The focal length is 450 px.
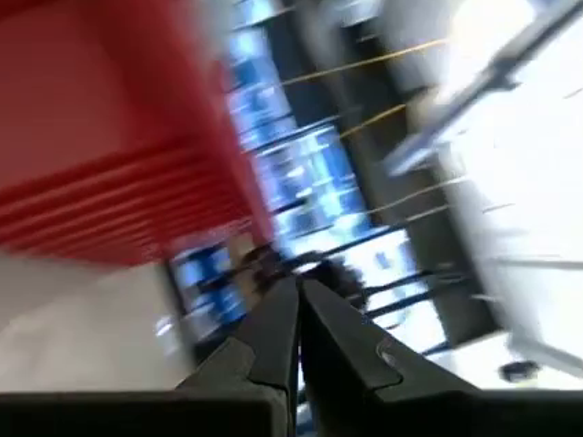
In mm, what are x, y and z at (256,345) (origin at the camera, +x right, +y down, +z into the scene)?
(-6, 20, 70)

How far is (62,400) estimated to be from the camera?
0.033 metres

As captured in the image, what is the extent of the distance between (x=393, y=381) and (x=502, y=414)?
0.026 meters

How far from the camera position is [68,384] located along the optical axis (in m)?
0.390

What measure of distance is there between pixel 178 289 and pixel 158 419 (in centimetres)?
83.6

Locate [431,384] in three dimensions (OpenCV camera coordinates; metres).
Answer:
(0.018, 0.022, 0.060)

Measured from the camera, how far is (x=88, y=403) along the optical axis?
0.033 m

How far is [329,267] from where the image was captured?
675 mm

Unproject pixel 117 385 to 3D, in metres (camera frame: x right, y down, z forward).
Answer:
(-0.197, 0.189, 0.485)

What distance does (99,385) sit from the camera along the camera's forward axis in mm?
444

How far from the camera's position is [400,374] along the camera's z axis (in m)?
0.063

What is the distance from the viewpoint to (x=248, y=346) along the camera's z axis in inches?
2.74

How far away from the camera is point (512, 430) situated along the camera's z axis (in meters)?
0.037

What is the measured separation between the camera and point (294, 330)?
0.078 metres

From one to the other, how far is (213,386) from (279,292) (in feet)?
0.131
